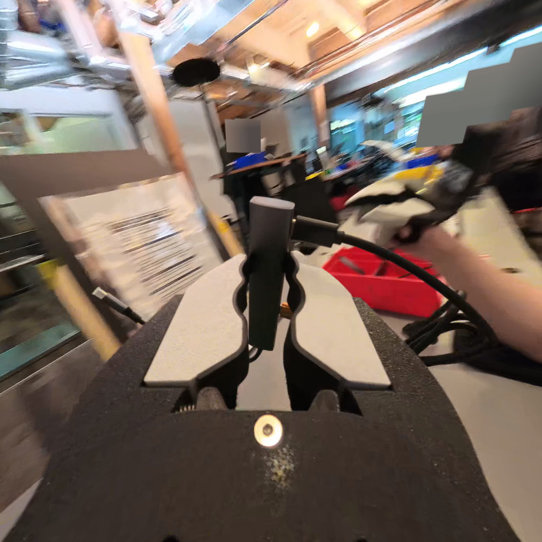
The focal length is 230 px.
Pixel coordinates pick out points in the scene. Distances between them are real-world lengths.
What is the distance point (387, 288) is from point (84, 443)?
1.967 ft

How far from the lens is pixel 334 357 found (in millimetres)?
69

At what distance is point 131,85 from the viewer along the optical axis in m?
3.399

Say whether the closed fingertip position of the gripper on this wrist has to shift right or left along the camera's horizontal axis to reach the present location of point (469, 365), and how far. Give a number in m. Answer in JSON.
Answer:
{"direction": "right", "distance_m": 0.359}

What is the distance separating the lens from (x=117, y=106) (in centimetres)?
342.1

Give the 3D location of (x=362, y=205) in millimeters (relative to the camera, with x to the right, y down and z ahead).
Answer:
(122, -88, 303)

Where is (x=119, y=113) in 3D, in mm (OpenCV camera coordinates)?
(-2294, -2384, 3451)

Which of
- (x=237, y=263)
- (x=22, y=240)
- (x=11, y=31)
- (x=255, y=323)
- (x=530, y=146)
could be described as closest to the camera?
(x=237, y=263)

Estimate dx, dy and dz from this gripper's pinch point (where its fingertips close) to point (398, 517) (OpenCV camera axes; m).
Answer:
(0.023, 0.050, -0.105)

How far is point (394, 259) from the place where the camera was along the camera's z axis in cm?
13.3

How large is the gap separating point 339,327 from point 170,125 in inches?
134.73

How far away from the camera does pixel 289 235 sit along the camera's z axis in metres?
0.119

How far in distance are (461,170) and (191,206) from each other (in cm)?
46.8

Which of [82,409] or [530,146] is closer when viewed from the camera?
[82,409]

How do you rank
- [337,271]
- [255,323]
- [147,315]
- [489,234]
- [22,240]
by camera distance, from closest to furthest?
[255,323]
[147,315]
[337,271]
[489,234]
[22,240]

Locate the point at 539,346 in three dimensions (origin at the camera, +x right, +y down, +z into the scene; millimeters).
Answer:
(440, 124, 372)

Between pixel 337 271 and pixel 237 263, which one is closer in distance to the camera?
pixel 237 263

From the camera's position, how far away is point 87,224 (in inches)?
14.29

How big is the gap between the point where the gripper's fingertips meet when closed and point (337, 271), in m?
0.640

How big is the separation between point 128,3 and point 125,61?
0.521m

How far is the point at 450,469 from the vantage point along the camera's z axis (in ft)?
0.155

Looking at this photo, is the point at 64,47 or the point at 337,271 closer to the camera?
the point at 337,271

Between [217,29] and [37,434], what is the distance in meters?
3.884

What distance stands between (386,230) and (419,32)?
624.8 cm

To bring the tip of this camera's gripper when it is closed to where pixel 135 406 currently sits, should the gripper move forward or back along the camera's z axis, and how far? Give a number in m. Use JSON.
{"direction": "back", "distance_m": 0.087}

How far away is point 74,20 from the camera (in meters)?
2.164

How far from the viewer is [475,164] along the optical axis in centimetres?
27.3
